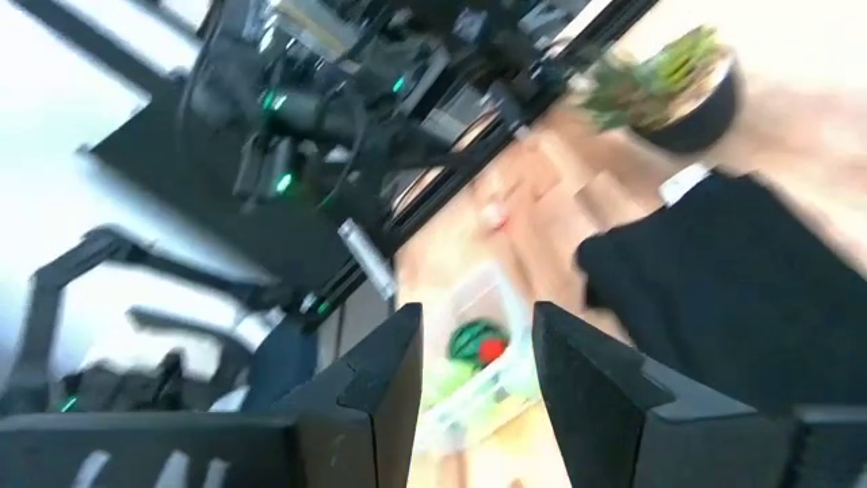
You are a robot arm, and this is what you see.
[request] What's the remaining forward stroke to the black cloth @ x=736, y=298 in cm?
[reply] approx. 17.1 cm
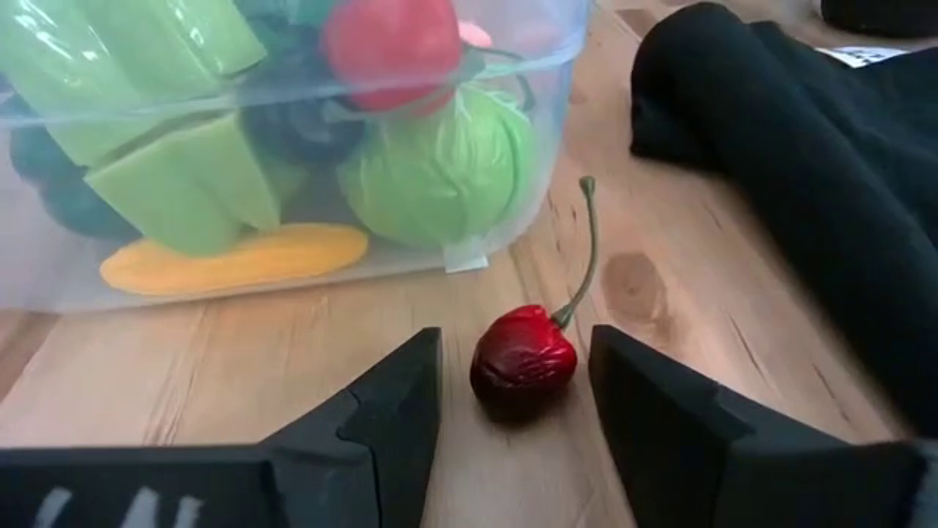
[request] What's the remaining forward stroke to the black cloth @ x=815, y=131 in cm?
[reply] approx. 4.5 cm
